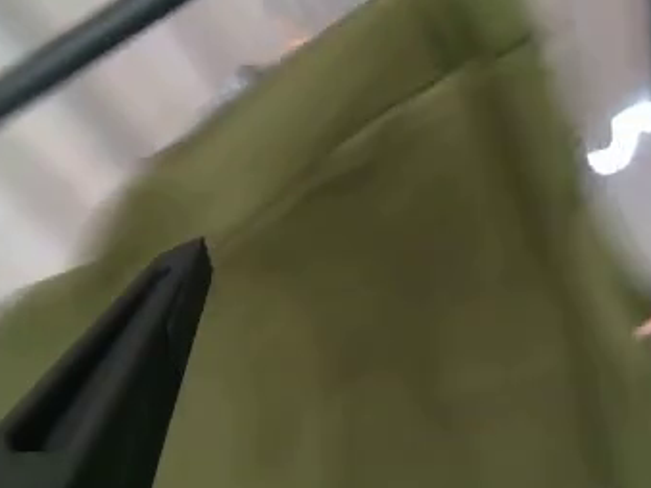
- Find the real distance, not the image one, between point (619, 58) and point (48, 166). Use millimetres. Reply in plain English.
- The segment joining point (619, 58) and point (48, 166) has a length of 1344 mm.
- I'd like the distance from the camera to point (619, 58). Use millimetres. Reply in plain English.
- In this image, the depth of point (619, 58) is roughly 1565 mm.
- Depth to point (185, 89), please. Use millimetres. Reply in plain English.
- The range from the camera to point (185, 89) is 1118 mm.
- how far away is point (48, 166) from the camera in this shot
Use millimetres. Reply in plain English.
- From where the picture was taken, point (48, 166) is about 1080 mm away.
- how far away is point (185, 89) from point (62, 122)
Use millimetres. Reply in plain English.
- Point (62, 122) and point (185, 89) are 201 mm apart.
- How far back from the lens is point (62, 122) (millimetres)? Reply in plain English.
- From the lens, point (62, 122) is about 1054 mm away.
